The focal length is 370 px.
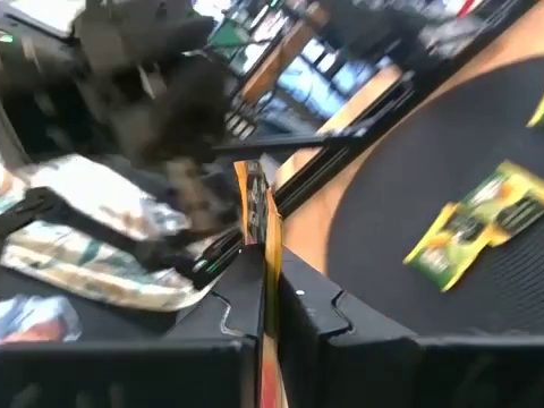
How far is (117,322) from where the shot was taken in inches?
101.41

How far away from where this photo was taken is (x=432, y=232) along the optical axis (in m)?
0.419

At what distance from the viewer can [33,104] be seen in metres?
0.182

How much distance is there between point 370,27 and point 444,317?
37.7cm

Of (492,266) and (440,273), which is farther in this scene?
(440,273)

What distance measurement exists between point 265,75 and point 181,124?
5.107ft

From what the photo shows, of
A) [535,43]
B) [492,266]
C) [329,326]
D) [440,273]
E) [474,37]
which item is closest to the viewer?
[329,326]

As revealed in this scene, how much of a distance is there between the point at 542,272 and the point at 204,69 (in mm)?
312

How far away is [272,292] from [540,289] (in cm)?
31.1

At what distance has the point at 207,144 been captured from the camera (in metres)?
0.204

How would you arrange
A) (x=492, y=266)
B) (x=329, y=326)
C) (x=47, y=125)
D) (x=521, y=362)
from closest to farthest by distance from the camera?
(x=521, y=362) < (x=329, y=326) < (x=47, y=125) < (x=492, y=266)

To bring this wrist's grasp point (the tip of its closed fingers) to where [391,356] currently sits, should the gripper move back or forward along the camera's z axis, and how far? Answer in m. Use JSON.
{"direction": "back", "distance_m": 0.066}

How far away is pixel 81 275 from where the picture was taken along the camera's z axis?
252.5 cm

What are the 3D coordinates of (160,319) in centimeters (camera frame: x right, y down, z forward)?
(-85.8, 88.0, 275.9)

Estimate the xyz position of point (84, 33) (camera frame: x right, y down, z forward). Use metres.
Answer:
(-0.092, -0.084, 0.171)

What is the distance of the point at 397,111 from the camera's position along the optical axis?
0.584 metres

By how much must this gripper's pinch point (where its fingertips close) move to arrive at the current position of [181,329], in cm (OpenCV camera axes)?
(-1.4, 0.2, -5.1)

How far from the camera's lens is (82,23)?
17.1 centimetres

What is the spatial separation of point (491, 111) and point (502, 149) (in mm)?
66

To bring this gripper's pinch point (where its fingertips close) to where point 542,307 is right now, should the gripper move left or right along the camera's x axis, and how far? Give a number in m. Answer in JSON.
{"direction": "right", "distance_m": 0.209}

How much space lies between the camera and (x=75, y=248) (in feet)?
8.487

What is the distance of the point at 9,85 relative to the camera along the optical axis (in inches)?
6.96

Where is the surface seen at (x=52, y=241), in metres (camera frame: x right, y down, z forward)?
(-1.581, 0.274, 2.515)

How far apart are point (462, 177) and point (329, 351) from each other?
1.410 feet

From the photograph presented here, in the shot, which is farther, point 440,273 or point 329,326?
point 440,273

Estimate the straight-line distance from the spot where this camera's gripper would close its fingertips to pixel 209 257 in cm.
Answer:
73.4
